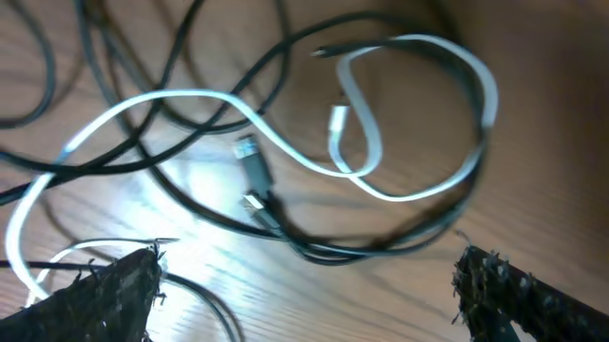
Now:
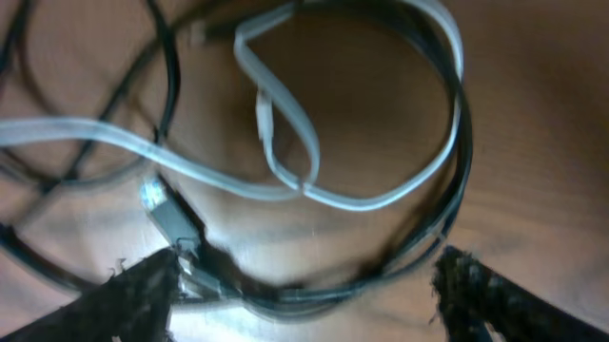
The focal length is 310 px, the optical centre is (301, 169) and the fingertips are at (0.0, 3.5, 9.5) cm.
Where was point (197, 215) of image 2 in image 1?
[270, 169]
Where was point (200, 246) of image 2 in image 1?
[267, 193]
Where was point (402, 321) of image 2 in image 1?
[390, 286]
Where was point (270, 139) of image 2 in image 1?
[337, 133]
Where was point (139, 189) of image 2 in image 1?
[237, 140]
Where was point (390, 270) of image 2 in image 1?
[393, 248]
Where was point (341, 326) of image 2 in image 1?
[347, 276]
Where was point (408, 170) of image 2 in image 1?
[427, 182]
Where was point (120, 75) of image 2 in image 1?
[249, 64]
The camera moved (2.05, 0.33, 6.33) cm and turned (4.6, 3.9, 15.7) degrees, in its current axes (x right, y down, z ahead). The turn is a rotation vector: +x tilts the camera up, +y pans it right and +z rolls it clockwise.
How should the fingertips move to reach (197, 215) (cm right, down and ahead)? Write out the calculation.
Match in image 1: (270, 169)
Lens distortion: small
With the camera's turn undone = (270, 169) rotated by (-4.6, -3.9, -15.7) degrees = (253, 205)
Parallax in x = 253 - 197 = 56 px
Pixels from centre = 253 - 301 = -48 px
Depth = (focal length * move right - pixels from centre * move ahead) / parallax = (310 * 2.05 - (-48) * 6.33) / 56 = (635.5 - (-303.84)) / 56 = 939.34 / 56 = 16.8 cm
Right of the camera = (x - centre x) * depth / focal length = (197 - 301) * 16.8 / 310 = -5.6 cm
Down from the camera = (y - centre y) * depth / focal length = (215 - 169) * 16.8 / 310 = 2.5 cm
From the fingertips = (right, down, depth) - fingertips = (-5.6, 2.5, 16.8) - (0.0, 3.5, 9.5) = (-5.6, -1.0, 7.3) cm
Would the fingertips close on that exact spot? no
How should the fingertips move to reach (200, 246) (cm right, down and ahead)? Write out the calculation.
Match in image 1: (267, 193)
Lens distortion: small
With the camera's turn undone = (267, 193) rotated by (-4.6, -3.9, -15.7) degrees = (257, 230)
Parallax in x = 257 - 200 = 57 px
Pixels from centre = 257 - 301 = -44 px
Depth = (focal length * move right - pixels from centre * move ahead) / parallax = (310 * 2.05 - (-44) * 6.33) / 57 = (635.5 - (-278.52)) / 57 = 914.02 / 57 = 16.0 cm
Right of the camera = (x - centre x) * depth / focal length = (200 - 301) * 16.0 / 310 = -5.2 cm
Down from the camera = (y - centre y) * depth / focal length = (246 - 169) * 16.0 / 310 = 4.0 cm
From the fingertips = (right, down, depth) - fingertips = (-5.2, 4.0, 16.0) - (0.0, 3.5, 9.5) = (-5.2, 0.5, 6.5) cm
Would the fingertips close on that exact spot? no
